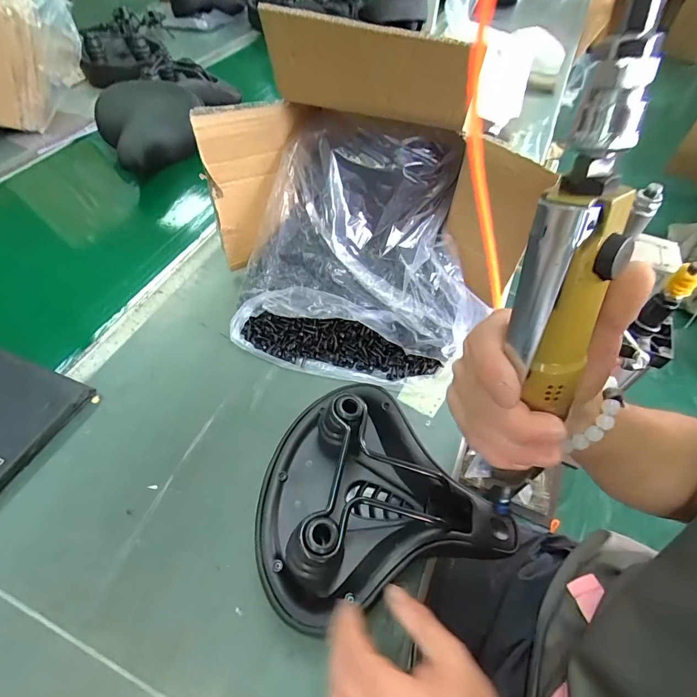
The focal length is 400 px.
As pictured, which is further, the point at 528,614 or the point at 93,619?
the point at 528,614

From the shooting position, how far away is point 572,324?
0.626 feet

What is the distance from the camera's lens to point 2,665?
0.36 meters

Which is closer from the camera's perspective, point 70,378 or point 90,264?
point 70,378

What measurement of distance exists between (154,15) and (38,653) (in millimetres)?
1804

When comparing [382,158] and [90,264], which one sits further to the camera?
[90,264]

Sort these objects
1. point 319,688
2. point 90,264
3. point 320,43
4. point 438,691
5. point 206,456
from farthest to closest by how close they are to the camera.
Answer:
point 90,264 > point 206,456 > point 320,43 > point 319,688 > point 438,691

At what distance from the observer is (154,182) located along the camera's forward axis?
86.9cm

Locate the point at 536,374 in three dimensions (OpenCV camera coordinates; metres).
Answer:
(0.095, 0.013, 0.202)

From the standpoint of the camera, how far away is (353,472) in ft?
1.39

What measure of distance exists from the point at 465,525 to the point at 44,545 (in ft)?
1.46

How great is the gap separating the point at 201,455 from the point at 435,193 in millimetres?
467

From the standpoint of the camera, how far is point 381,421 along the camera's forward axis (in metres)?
0.43

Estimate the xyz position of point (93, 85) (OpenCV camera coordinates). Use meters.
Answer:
(-0.720, -0.740, 1.135)

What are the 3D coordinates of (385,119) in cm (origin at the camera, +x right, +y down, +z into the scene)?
(4.5, -28.0, 49.4)

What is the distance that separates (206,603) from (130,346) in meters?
0.37

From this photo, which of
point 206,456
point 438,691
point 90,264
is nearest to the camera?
point 438,691

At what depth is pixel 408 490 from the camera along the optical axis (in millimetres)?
414

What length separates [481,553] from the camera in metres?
0.39

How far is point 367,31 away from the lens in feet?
1.28

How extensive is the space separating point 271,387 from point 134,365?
201mm

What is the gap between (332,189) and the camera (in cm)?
53.5

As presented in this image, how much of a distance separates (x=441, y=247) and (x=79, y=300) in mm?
1144
